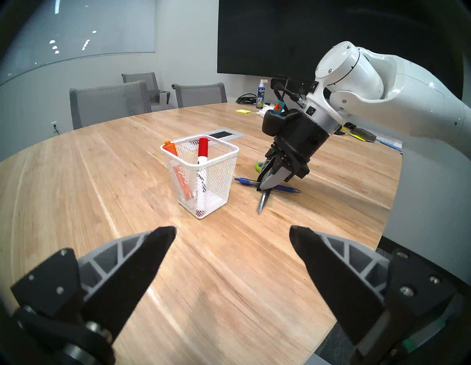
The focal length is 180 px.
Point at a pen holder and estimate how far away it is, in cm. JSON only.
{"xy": [204, 178], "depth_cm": 24.7}
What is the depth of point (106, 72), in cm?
190.0
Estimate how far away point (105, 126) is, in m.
0.735
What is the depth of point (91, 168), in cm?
41.9
